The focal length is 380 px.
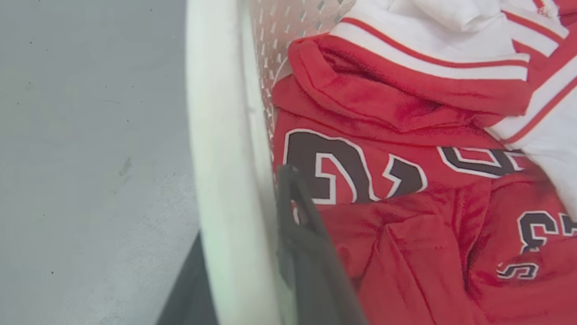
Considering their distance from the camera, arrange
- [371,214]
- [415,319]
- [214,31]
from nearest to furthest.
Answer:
[214,31]
[415,319]
[371,214]

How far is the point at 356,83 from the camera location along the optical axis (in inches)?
8.07

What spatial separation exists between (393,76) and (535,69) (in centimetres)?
7.4

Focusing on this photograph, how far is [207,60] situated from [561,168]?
20.7cm

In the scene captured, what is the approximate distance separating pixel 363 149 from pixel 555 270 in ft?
0.38

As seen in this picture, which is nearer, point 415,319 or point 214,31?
point 214,31

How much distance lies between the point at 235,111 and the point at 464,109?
7.02 inches

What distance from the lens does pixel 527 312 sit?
7.80 inches

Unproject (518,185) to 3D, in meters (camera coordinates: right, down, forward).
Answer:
(0.129, 0.013, 0.214)

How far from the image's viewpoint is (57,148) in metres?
0.24

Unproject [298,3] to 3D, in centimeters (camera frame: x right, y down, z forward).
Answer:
(0.5, -8.0, 18.7)

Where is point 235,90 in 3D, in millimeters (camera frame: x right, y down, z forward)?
(-10, -13, 67)

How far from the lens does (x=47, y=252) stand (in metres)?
0.23

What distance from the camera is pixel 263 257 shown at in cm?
6.5

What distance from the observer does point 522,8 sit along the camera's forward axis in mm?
204

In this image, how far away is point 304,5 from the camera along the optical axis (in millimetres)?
191

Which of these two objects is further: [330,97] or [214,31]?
[330,97]

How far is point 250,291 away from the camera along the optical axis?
6.3 centimetres

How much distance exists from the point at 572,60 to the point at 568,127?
0.119ft

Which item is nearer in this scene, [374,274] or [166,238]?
[374,274]

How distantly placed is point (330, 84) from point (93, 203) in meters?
0.17

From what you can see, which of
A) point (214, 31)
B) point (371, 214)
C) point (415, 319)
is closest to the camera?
point (214, 31)

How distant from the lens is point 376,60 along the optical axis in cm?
20.9
